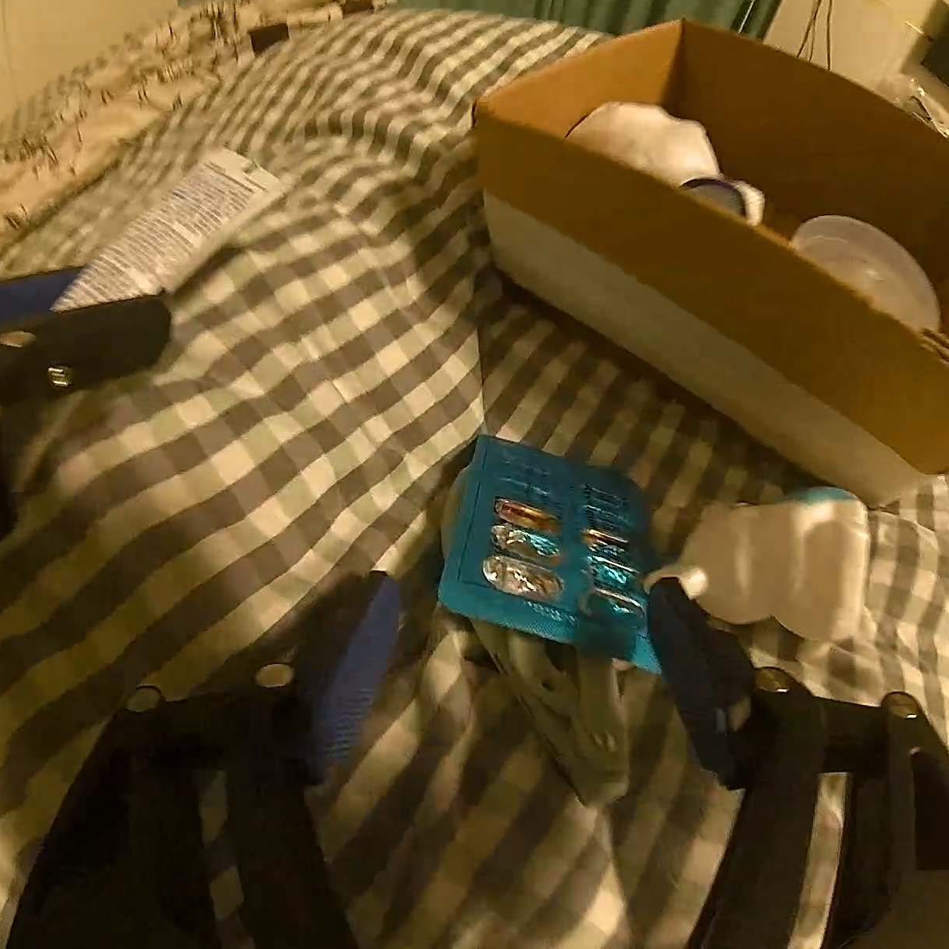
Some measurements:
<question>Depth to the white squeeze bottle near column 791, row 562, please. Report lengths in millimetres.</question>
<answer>Estimated at 113 mm.</answer>
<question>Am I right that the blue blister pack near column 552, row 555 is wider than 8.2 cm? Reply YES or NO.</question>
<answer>NO.</answer>
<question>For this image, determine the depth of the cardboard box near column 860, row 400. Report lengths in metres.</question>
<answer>Its depth is about 0.125 m.</answer>
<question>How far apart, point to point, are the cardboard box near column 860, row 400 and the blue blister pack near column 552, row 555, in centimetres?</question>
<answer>I get 10.9 cm.</answer>
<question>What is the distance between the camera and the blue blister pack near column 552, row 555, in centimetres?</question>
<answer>Somewhere near 13.8 cm.</answer>
